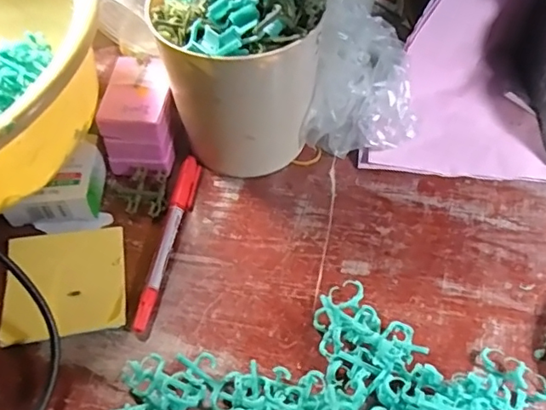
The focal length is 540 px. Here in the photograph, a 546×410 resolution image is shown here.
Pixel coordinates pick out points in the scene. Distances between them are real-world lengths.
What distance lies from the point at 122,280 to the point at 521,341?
255 millimetres

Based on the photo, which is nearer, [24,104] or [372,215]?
[24,104]

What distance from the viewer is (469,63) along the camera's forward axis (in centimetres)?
45.1

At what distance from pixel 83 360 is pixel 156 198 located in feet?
0.406

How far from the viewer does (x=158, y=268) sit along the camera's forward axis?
13.97 inches

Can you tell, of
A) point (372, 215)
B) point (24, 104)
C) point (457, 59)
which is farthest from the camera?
point (457, 59)

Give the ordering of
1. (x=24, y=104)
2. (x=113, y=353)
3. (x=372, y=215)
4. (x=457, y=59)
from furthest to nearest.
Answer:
(x=457, y=59), (x=372, y=215), (x=113, y=353), (x=24, y=104)

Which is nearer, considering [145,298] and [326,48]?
[145,298]

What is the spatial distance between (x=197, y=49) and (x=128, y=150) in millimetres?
107

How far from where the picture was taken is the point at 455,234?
37.6 cm

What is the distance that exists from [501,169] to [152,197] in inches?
10.42

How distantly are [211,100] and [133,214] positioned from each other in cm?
10.3

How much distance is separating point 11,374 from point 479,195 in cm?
33.5

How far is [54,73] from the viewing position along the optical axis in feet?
0.988

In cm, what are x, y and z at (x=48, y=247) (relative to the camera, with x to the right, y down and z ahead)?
(-15.5, 3.0, 36.9)

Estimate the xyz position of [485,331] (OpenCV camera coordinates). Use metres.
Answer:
(0.131, 0.078, 0.333)

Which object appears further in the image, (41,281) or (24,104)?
(41,281)

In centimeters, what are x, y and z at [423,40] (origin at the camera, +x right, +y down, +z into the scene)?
(11.4, -12.5, 40.7)

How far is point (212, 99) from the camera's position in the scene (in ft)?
1.133

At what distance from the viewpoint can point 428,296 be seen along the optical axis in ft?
1.138

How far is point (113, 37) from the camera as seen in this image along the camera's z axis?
46.1cm

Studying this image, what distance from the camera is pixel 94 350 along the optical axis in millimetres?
327

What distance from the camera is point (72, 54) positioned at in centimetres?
31.0
